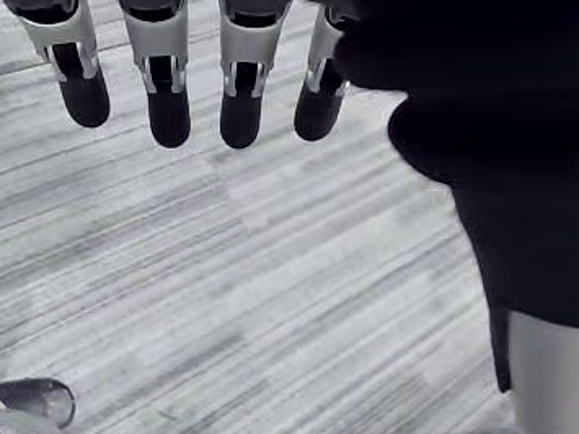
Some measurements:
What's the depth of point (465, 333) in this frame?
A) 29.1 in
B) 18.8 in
A)
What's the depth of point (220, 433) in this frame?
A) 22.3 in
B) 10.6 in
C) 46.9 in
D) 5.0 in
A)
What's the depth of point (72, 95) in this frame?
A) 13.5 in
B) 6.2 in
B)
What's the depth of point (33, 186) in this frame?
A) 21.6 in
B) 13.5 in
A)
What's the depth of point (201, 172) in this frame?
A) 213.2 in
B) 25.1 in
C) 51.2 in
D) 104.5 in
B)
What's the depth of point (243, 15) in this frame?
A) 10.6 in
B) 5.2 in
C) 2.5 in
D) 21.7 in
B)
